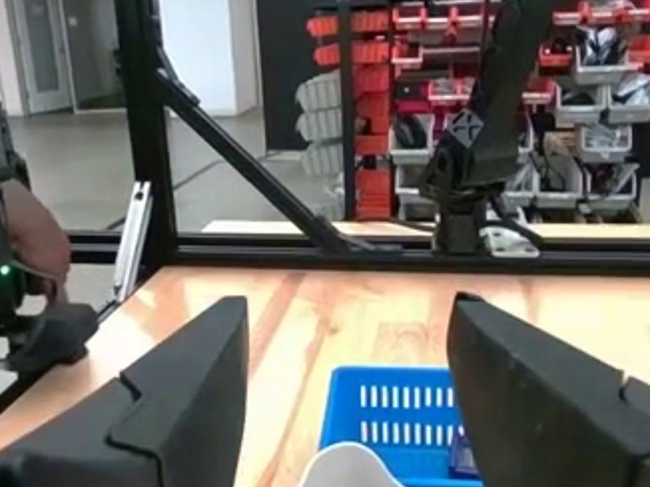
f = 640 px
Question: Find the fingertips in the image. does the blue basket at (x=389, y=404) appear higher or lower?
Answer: lower

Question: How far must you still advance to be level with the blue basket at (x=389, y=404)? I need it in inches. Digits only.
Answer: 9.8

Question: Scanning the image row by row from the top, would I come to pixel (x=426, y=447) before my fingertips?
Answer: no

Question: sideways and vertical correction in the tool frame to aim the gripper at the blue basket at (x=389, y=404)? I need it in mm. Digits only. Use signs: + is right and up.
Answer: (57, -206)

